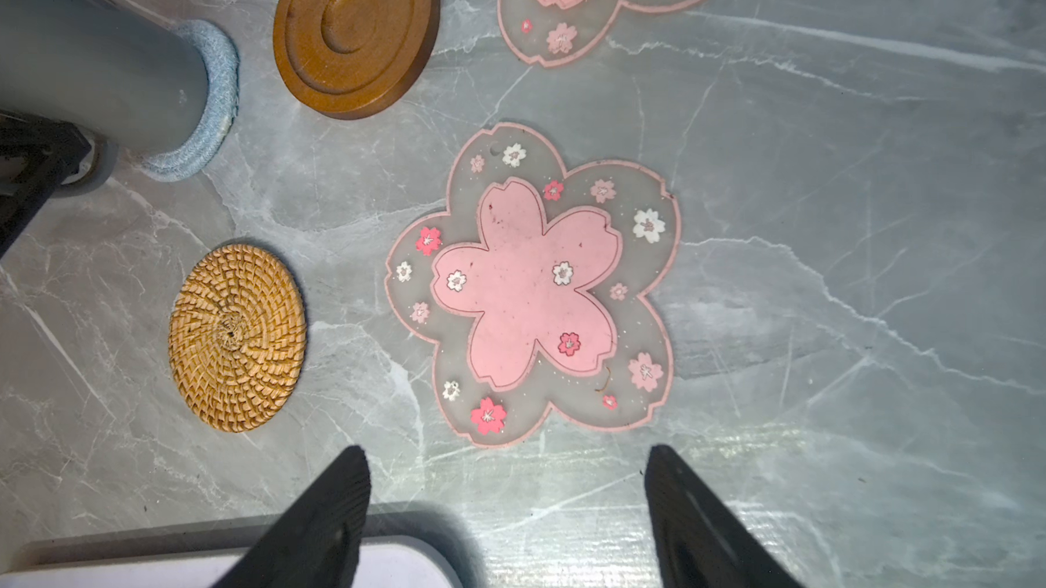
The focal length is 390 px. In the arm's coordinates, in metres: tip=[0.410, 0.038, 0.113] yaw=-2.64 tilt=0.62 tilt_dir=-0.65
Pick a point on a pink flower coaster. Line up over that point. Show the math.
Pink flower coaster: pixel (525, 276)
Going straight down, the gripper lands at: (567, 378)
Error right in the picture ≈ -0.021 m
Error up in the picture ≈ 0.047 m
Picture right, in the arm's axes = (cos(yaw), sin(yaw)) = (cos(-2.64), sin(-2.64)) = (-0.877, -0.481)
Picture up, in the arm's axes = (-sin(yaw), cos(yaw)) = (0.481, -0.877)
Move = error right × picture right + error up × picture up = -0.021 × (-0.877, -0.481) + 0.047 × (0.481, -0.877) = (0.041, -0.031) m
Target = tip + move = (0.410, 0.038) + (0.041, -0.031) = (0.451, 0.007) m
Length of the move = √(0.041² + (-0.031)²) = 0.051 m
Lined up to begin with (within 0.02 m)? 0.051 ≥ 0.02, so no
